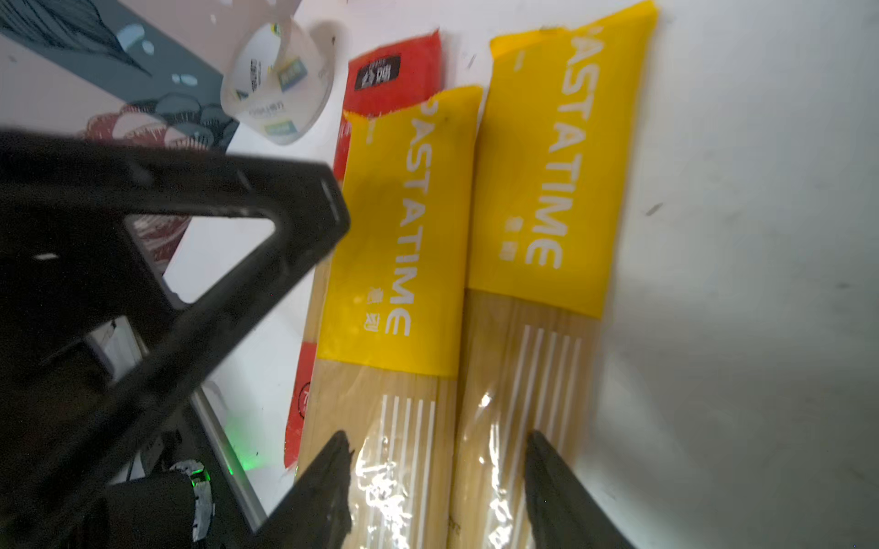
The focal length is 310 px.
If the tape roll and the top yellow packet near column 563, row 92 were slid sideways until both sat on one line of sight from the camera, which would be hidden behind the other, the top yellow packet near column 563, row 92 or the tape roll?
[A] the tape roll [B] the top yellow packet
[A]
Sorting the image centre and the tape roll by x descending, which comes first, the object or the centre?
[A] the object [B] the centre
[B]
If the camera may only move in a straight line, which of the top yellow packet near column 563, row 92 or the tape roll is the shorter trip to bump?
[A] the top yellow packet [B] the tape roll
[A]
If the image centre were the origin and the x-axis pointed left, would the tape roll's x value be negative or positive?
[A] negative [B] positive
[B]
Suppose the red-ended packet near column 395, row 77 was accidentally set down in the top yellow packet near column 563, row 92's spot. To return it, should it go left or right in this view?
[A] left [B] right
[A]
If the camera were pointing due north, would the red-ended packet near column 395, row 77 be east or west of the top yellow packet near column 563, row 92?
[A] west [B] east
[A]
